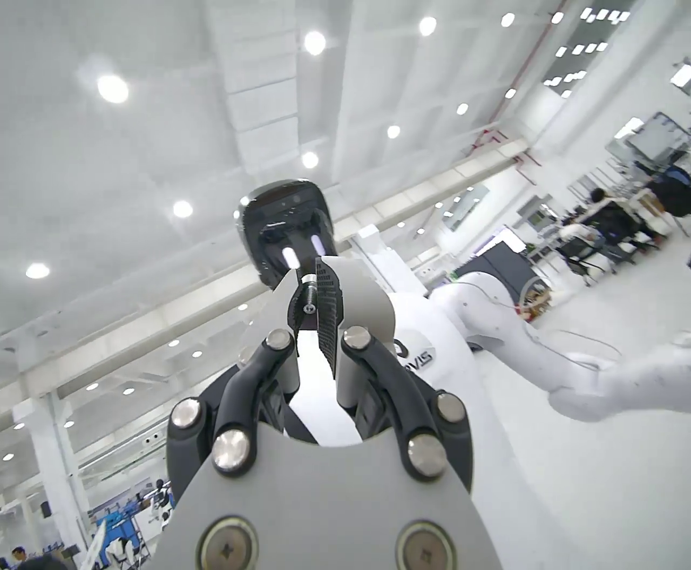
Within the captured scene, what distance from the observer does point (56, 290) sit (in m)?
3.196

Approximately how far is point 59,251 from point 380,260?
4.469 m

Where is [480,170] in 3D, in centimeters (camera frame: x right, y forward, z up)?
(315.0, 529.5, 225.7)

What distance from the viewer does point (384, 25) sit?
109.69 inches

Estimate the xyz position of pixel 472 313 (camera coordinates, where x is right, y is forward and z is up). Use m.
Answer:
(0.236, 0.425, -0.062)

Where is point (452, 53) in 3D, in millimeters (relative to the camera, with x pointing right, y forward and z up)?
(1775, 3518, 3246)

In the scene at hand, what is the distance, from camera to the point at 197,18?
6.745 feet

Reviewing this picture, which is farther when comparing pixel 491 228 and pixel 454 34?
pixel 491 228

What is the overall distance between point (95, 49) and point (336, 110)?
2507 millimetres

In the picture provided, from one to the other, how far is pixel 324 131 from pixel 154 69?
2.051 m

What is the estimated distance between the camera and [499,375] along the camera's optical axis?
2.721 meters

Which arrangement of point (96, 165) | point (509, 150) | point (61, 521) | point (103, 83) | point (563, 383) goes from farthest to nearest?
point (509, 150) > point (61, 521) > point (96, 165) > point (103, 83) > point (563, 383)

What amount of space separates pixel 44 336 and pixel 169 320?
5.481ft

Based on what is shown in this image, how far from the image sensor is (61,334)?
12.233 feet

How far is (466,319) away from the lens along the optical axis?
0.427 meters

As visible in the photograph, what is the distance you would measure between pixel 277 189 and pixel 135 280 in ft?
14.614

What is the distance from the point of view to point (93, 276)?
11.102 feet

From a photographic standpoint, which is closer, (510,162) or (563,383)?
(563,383)

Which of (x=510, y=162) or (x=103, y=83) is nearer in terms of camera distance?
(x=103, y=83)

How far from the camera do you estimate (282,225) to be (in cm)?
39.7

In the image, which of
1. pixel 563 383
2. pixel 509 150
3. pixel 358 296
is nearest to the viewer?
pixel 358 296

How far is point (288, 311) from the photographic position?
103mm

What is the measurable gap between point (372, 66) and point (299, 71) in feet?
3.213
